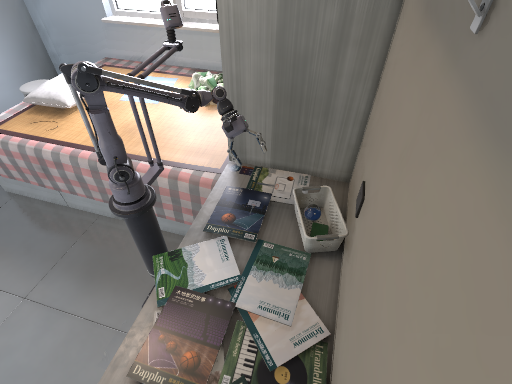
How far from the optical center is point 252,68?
1.153 m

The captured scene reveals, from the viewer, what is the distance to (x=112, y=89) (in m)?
0.813

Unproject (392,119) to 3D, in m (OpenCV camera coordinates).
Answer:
(0.325, -0.173, 0.700)

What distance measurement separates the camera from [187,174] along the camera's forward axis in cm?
174.2

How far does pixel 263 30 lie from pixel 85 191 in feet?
5.575

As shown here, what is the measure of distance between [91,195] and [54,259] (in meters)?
0.477

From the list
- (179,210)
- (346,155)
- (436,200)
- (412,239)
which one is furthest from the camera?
(179,210)

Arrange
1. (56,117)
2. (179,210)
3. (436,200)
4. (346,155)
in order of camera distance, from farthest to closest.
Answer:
(56,117), (179,210), (346,155), (436,200)

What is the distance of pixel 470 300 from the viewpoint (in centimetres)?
23.7

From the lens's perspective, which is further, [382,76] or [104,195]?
[104,195]

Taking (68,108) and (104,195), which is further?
(68,108)

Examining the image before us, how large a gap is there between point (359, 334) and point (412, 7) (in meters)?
0.785

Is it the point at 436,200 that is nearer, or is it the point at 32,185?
the point at 436,200

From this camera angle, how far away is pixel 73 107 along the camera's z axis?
2324 mm

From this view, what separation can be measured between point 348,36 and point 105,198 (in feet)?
5.992

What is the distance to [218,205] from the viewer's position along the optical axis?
1.270 metres

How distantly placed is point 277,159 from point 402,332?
1.105m

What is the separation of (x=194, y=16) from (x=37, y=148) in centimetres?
174.4

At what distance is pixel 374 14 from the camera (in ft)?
3.031

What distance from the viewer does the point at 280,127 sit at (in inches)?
50.95

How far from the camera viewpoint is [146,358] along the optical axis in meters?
0.828

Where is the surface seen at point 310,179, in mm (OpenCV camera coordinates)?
(261, -60, 1405)

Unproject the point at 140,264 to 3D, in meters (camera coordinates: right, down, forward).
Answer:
(-0.759, 0.476, 1.929)
